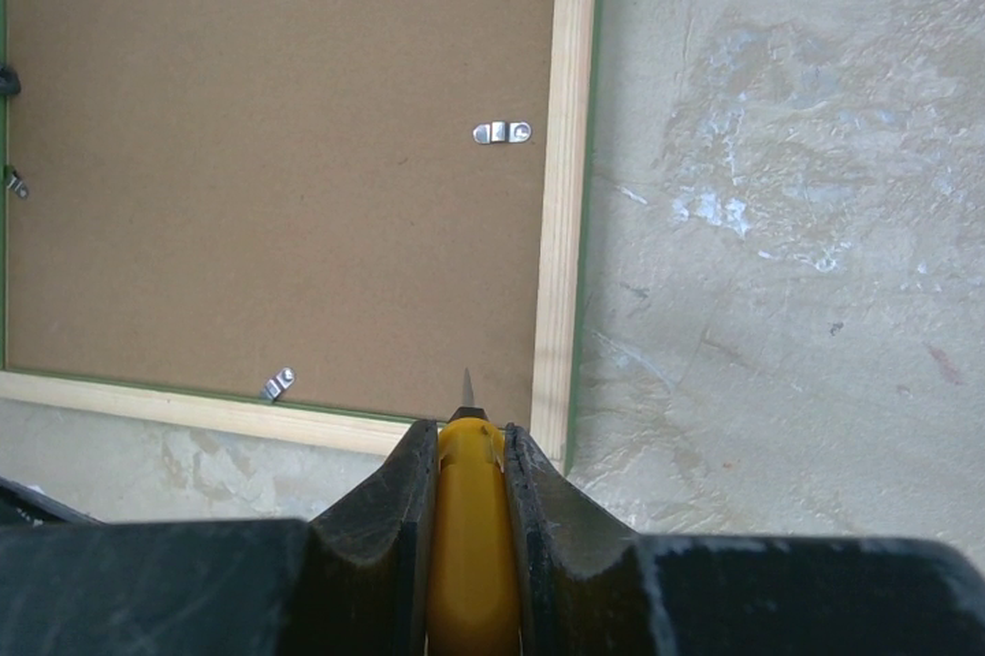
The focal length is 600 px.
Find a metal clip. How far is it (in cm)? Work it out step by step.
Pixel: (494, 133)
Endpoints: (473, 133), (531, 131)
Apparent size = √((531 - 473)² + (133 - 131)²) = 58 px
Real size ≈ 2.3 cm
Distance from the camera = focal length × real size / apparent size = 600 × 2.3 / 58 = 23.8 cm
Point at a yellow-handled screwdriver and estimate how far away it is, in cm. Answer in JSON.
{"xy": [474, 593], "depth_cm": 8.4}
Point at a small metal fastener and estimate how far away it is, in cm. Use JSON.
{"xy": [281, 383], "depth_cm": 27.7}
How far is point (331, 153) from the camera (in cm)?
26.2
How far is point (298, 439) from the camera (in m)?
0.272
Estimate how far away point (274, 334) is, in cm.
27.6
